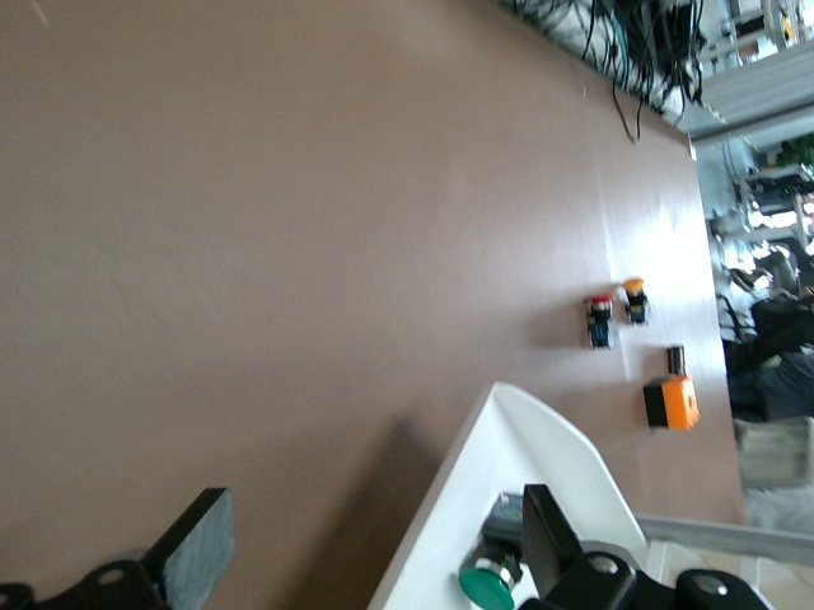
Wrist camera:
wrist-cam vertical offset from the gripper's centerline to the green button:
Down by 12.3 centimetres
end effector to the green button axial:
13.3 centimetres
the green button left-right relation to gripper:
Right
